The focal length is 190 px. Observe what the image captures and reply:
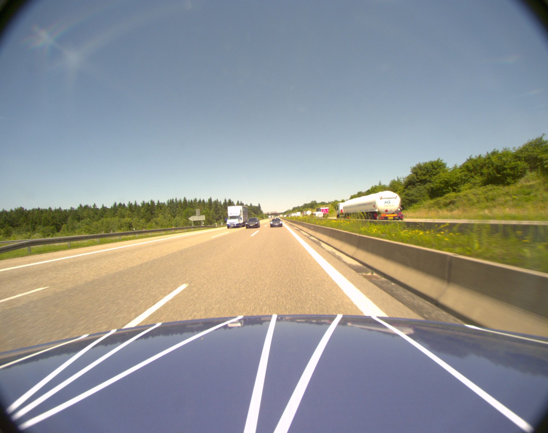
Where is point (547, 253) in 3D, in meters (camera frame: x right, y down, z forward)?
(4.08, 0.52, 2.88)

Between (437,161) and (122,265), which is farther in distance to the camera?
(437,161)

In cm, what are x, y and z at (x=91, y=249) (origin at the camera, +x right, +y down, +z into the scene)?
(-1159, 196, 1216)

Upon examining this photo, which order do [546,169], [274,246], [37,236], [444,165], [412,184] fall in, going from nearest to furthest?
1. [274,246]
2. [546,169]
3. [37,236]
4. [444,165]
5. [412,184]

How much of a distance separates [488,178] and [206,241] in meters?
38.9

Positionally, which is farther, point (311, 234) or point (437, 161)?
point (437, 161)

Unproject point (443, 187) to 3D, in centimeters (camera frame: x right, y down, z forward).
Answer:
(2903, -542, 3326)

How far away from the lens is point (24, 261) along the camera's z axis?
355 inches

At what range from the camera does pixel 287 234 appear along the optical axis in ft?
56.8

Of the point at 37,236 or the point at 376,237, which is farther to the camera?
the point at 37,236

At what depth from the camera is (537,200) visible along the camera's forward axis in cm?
1972

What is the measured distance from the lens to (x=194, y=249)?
1059 cm

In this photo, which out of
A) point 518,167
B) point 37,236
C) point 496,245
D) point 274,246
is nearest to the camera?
point 496,245

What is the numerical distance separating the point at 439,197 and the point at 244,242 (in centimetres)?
3826

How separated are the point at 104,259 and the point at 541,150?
45388 mm

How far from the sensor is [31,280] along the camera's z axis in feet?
19.3

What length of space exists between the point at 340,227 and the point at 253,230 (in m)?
13.8

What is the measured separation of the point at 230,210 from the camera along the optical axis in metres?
33.4

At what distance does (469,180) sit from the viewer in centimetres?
3091

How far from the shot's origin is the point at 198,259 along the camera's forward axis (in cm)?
790

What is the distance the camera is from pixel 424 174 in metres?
40.0

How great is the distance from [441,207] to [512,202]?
9.45 meters

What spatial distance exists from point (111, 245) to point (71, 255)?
3.84m
